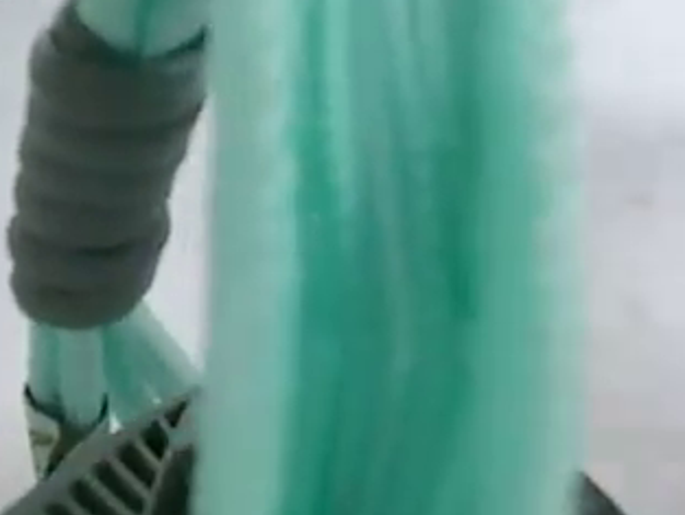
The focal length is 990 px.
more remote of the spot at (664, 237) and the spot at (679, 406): the spot at (664, 237)
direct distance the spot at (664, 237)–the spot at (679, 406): 6.5 cm
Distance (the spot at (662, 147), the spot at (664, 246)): 4.8 cm
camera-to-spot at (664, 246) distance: 31.4 cm
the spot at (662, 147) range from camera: 34.6 cm
